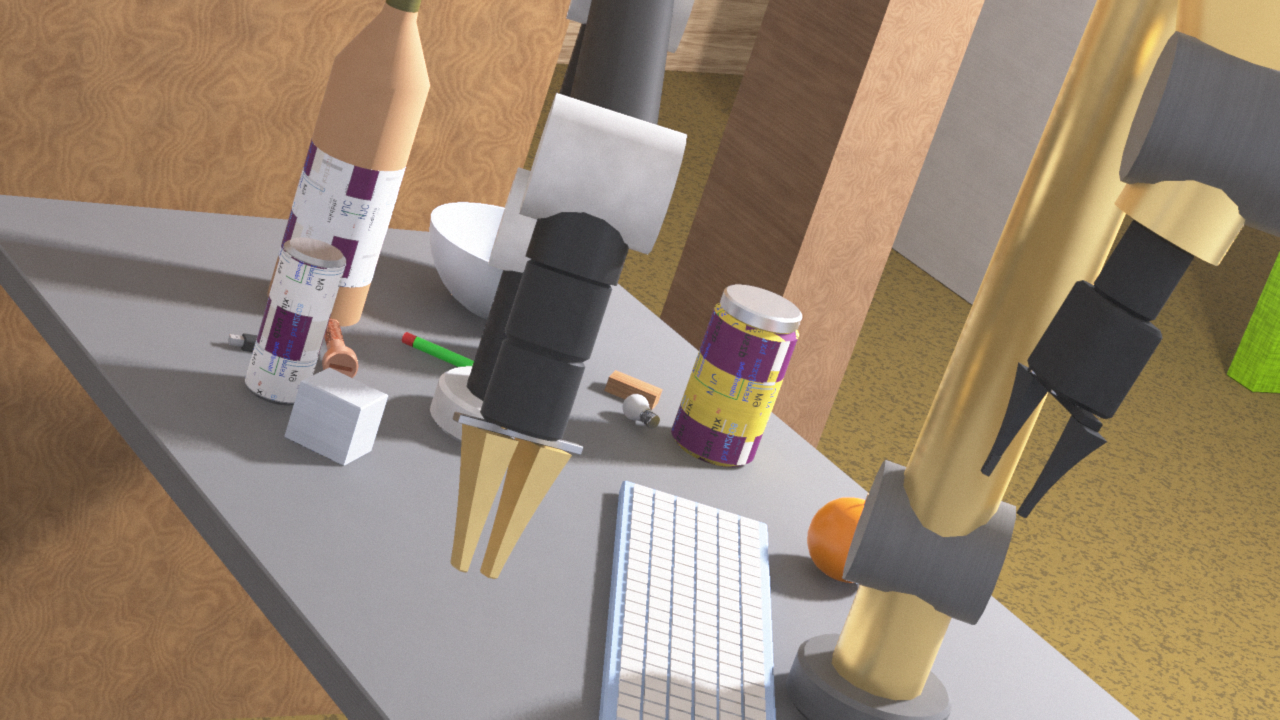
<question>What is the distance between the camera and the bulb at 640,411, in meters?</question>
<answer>2.36 m</answer>
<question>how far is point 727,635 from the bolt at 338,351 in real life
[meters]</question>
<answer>0.46 m</answer>
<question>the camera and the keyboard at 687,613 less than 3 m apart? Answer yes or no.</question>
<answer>yes</answer>
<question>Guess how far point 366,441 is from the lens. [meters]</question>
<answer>2.11 m</answer>
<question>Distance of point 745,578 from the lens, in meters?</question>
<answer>2.09 m</answer>
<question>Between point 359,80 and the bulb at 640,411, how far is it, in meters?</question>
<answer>0.39 m</answer>
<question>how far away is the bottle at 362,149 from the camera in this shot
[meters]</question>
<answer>2.29 m</answer>
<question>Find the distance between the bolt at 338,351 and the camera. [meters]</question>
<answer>2.22 m</answer>
